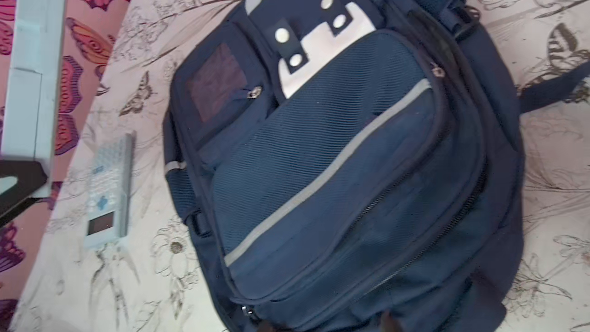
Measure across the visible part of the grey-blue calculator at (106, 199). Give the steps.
Actual size ≈ 15.6 cm
Endpoints: (103, 244), (112, 142)
Apparent size = √((112 - 103)² + (244 - 142)²) = 102 px
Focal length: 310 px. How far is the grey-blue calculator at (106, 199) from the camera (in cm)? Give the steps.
Distance from the camera = focal length · actual size / apparent size = 310 · 15.6 / 102 = 47.4 cm
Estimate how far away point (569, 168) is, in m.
0.264
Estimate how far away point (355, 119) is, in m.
0.263
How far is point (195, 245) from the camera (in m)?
0.357
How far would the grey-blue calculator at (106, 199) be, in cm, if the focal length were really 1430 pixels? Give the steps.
Distance from the camera = focal length · actual size / apparent size = 1430 · 15.6 / 102 = 218.7 cm
